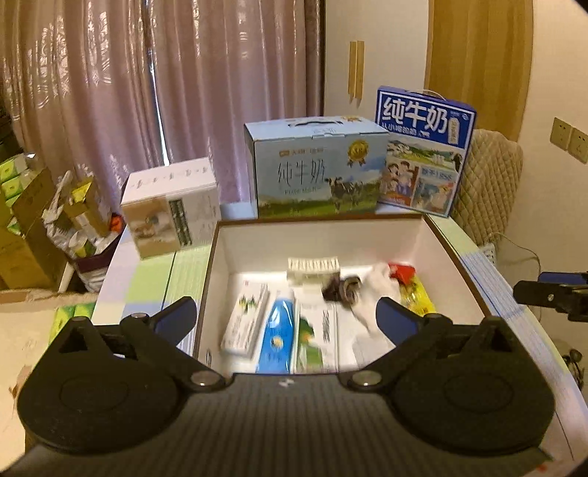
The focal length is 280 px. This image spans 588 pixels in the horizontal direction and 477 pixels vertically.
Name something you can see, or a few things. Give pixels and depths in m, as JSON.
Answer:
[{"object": "blue pouch", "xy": [275, 334], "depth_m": 0.368}, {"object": "open white box", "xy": [453, 259], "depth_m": 0.352}]

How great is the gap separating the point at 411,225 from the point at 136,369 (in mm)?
457

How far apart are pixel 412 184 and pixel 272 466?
2.169ft

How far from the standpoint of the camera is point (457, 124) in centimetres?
48.0

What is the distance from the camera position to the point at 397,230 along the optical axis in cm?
44.5

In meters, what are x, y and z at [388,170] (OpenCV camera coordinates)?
(0.224, -0.159, 0.609)

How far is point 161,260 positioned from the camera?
49.6cm

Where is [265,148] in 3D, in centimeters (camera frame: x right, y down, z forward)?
(-4.8, -15.4, 45.3)

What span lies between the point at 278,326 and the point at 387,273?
178 millimetres

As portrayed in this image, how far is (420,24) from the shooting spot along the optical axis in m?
0.480

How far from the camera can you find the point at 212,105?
1.232 m

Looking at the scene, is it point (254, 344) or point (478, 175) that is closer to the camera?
point (254, 344)

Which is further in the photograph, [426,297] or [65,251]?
[65,251]

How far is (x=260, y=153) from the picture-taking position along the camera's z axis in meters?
0.456

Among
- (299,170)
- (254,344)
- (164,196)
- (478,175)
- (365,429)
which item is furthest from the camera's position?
(478,175)

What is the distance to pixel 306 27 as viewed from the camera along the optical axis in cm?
103.8

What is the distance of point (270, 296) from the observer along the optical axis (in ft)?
1.444

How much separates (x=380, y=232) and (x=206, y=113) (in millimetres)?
1165
